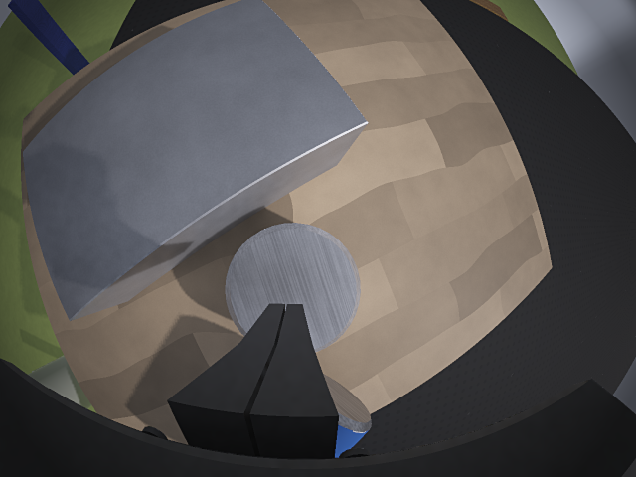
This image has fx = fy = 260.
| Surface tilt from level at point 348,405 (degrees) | 90° |
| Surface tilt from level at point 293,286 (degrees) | 0° |
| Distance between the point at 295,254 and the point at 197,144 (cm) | 8 cm |
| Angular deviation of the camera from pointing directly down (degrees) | 10° |
